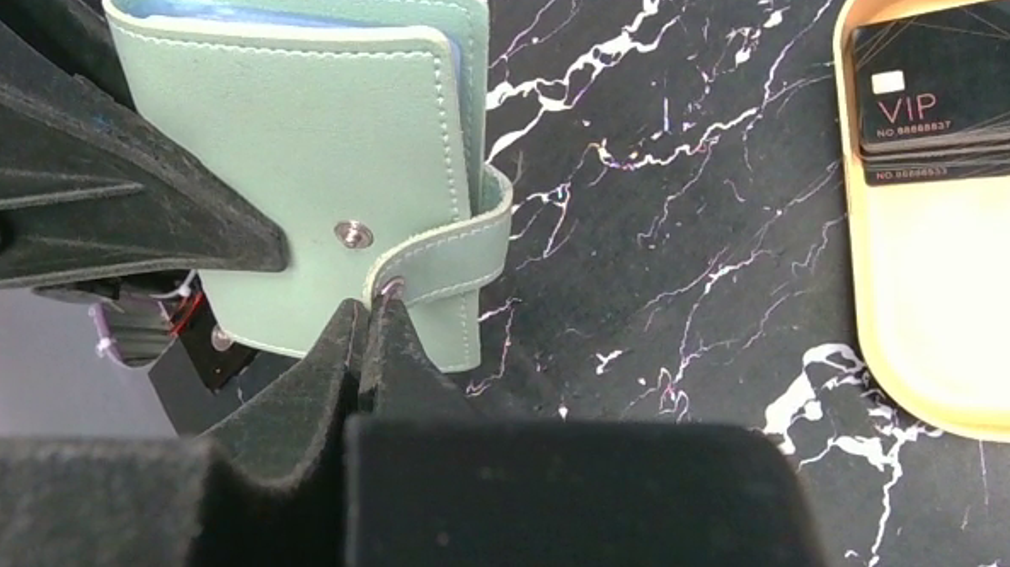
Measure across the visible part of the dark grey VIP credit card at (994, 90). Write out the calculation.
Physical size ≈ 5.7 cm
Edge pixels: (985, 1), (1000, 140)
Apparent size = √((1000 - 985)² + (140 - 1)²) = 140 px
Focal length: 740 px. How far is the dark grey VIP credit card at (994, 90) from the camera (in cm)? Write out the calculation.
Depth = focal length · physical size / apparent size = 740 · 5.7 / 140 = 30.1 cm
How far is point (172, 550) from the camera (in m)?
0.033
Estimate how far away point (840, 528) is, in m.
0.306
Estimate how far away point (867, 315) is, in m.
0.309
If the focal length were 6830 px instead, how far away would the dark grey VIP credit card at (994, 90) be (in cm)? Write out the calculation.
Depth = focal length · physical size / apparent size = 6830 · 5.7 / 140 = 278.1 cm
